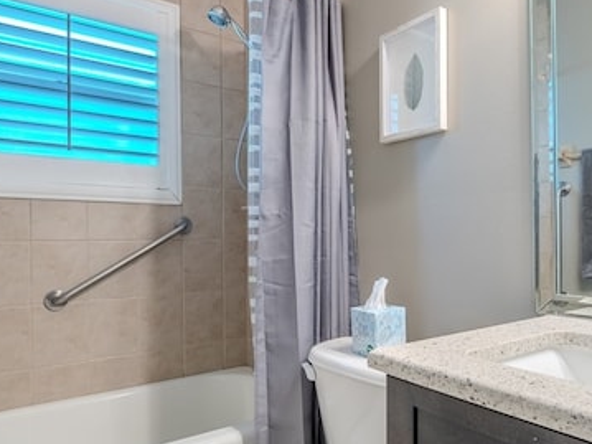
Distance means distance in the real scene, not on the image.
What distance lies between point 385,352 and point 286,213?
0.82 meters

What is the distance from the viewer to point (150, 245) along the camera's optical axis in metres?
2.01

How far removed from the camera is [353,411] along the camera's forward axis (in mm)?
1121

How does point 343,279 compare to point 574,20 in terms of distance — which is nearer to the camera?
point 574,20

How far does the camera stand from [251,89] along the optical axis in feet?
4.97

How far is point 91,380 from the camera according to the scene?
6.30 feet

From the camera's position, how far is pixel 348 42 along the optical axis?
1.69m

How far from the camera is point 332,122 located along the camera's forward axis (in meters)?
1.54

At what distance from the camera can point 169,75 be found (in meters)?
2.10

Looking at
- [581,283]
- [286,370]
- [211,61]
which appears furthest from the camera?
[211,61]

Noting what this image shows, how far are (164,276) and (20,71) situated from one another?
98 cm

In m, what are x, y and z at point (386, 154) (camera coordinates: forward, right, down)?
(1.52, 0.31, -0.23)

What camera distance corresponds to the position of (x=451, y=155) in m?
1.30

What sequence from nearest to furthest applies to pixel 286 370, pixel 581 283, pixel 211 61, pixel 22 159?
pixel 581 283, pixel 286 370, pixel 22 159, pixel 211 61

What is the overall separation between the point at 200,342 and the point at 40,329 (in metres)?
0.66

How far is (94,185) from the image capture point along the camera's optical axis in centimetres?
193

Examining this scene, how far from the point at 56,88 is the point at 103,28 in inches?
12.9

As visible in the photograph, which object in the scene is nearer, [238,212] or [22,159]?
[22,159]

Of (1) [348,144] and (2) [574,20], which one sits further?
(1) [348,144]

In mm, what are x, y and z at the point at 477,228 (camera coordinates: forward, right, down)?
(1219, 496, 18)

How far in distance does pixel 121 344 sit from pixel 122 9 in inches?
56.4

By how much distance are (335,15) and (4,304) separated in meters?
1.63

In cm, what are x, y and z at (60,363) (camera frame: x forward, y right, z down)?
(186, -93, 57)
